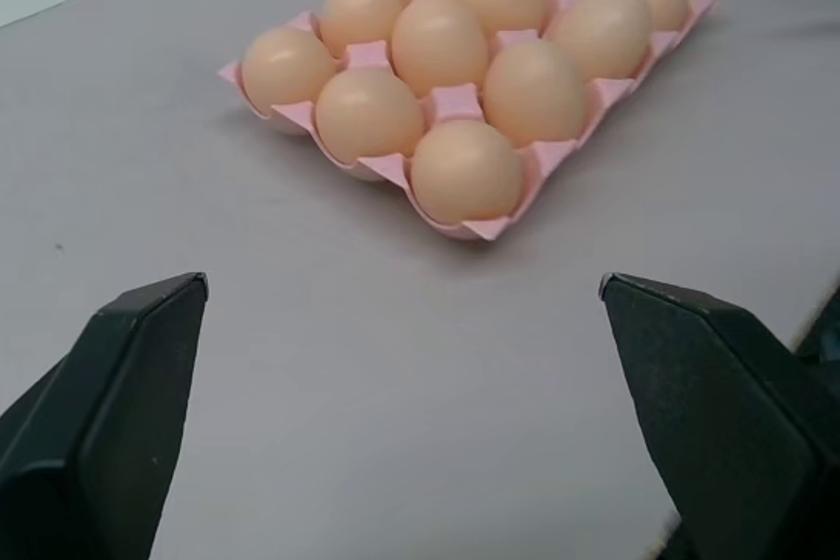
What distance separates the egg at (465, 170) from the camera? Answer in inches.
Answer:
8.1
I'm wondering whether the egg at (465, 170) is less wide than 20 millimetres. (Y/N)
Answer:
N
